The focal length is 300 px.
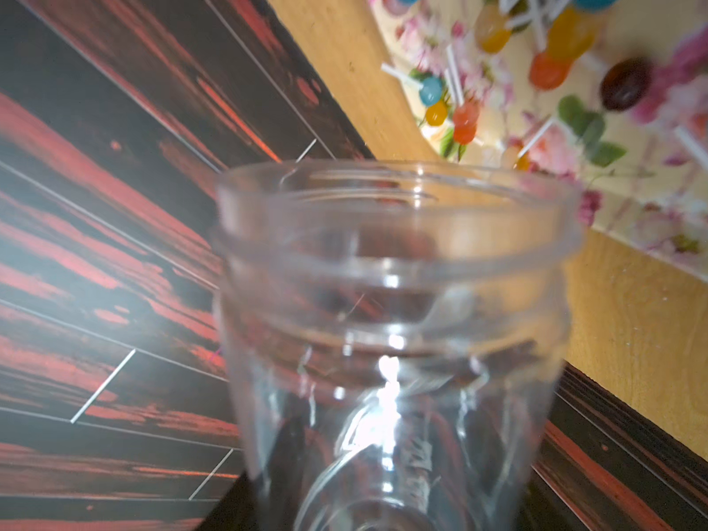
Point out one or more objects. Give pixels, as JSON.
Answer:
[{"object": "clear plastic jar", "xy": [393, 284]}]

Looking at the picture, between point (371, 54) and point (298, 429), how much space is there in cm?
21.6

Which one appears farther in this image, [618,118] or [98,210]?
[98,210]

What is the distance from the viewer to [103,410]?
41.9 centimetres

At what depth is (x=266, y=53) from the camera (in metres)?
0.314

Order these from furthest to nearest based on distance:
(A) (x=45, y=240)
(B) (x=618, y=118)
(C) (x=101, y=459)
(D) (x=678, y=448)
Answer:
(C) (x=101, y=459), (D) (x=678, y=448), (A) (x=45, y=240), (B) (x=618, y=118)

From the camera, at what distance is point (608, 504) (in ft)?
1.268

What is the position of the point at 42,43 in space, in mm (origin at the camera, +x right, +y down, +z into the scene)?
(-245, -165, 261)

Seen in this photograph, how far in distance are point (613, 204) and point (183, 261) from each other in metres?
0.415

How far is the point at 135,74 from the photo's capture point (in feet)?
0.948

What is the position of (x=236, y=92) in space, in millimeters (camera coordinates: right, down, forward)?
(-120, -168, 322)

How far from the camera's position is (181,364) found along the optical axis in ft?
1.448

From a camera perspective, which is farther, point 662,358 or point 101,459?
point 101,459

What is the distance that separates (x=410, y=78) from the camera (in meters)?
0.176

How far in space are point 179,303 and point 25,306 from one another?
0.434ft

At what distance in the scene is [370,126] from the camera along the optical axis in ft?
0.962

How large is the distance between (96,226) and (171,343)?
0.540ft

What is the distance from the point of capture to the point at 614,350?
0.843 feet
